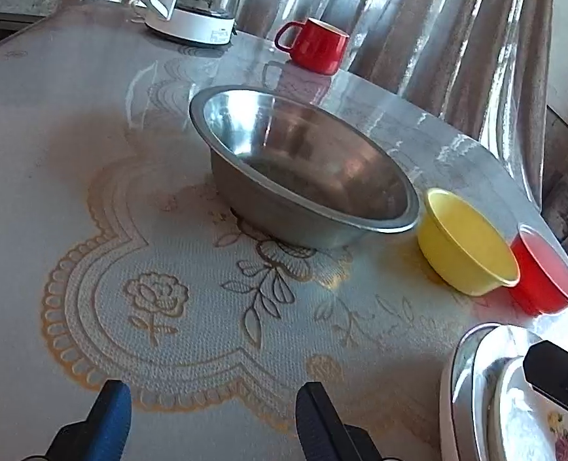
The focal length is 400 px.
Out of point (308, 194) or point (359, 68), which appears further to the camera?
point (359, 68)

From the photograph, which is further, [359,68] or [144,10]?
[359,68]

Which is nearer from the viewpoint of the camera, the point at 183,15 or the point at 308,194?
the point at 308,194

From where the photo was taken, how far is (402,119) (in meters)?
0.683

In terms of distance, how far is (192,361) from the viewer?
0.173 meters

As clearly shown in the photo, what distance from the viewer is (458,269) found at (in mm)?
307

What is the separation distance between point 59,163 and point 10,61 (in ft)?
0.706

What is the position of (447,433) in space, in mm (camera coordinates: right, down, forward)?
(87, 97, 173)

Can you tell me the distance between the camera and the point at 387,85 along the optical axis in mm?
1766

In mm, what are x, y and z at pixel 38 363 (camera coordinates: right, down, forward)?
(-101, 54, 138)

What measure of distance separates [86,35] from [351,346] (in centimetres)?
49.7

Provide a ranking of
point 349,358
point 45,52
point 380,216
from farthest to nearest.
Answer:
1. point 45,52
2. point 380,216
3. point 349,358

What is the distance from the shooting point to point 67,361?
0.477 ft

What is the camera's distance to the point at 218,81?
1.502ft

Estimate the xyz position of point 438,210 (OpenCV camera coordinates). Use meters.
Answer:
(0.147, -0.022, 0.363)

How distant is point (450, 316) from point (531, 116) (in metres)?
1.953

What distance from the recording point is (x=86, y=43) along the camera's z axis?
1.400 ft

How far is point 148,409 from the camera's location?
0.147m

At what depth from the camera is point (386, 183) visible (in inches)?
12.25

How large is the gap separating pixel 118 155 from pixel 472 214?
1.077 feet

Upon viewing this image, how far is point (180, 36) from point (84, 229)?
41.8cm

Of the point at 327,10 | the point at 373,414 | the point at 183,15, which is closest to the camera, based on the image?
the point at 373,414

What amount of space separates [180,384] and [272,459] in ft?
0.174
